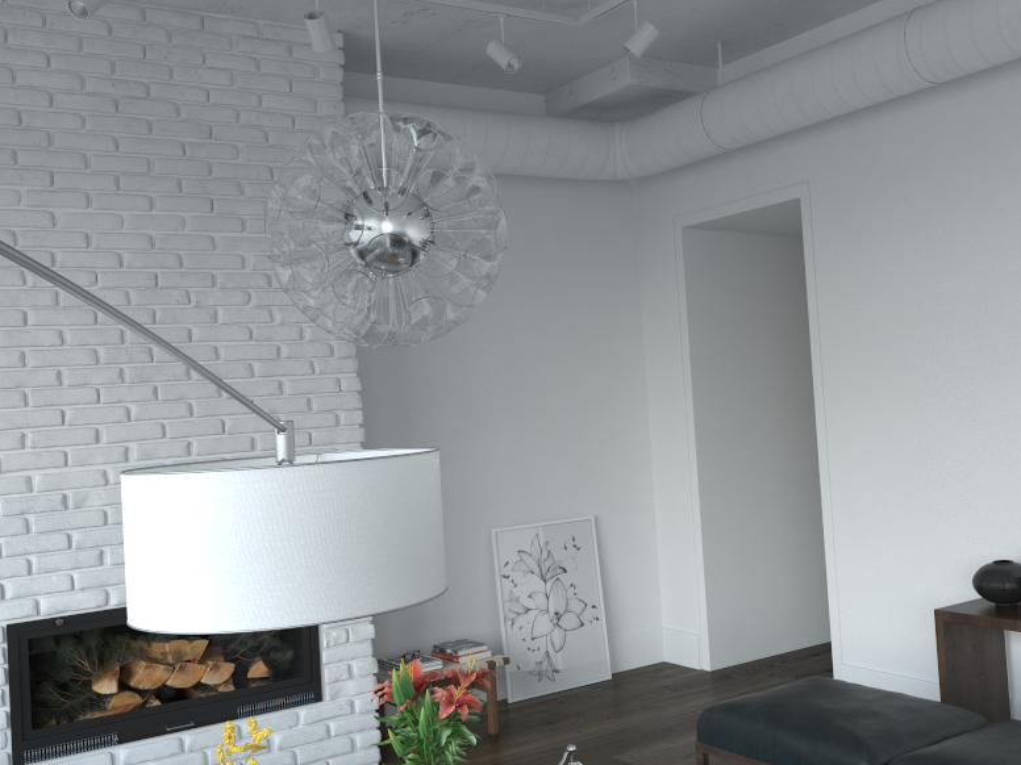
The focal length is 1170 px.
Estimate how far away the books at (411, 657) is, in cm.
539.7
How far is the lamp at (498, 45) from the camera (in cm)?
483.3
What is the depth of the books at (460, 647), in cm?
557.6
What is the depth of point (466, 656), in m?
5.553
